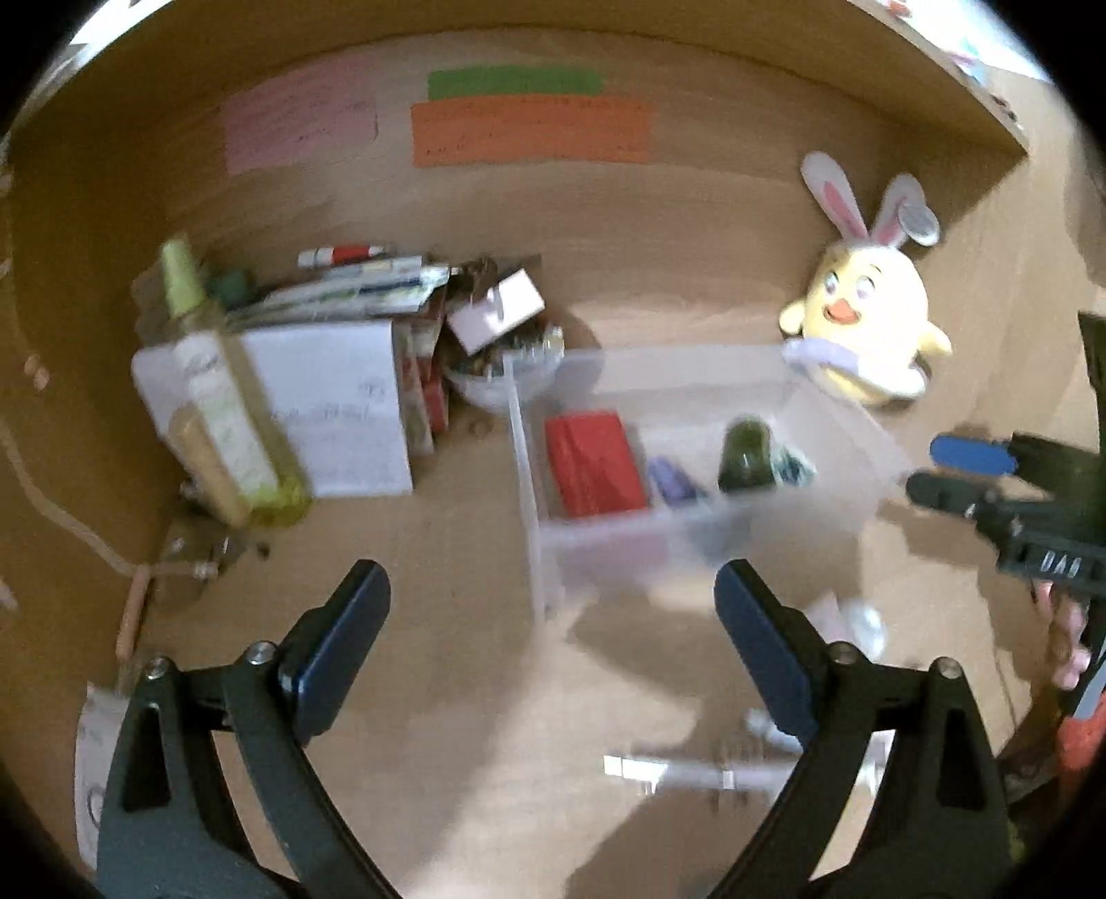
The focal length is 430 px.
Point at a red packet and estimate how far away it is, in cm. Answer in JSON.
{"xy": [595, 464], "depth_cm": 29.2}
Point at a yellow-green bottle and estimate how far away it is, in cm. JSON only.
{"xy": [215, 409], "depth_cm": 20.4}
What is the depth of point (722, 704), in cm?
18.3
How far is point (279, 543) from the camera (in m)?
0.26
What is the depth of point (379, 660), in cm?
20.4
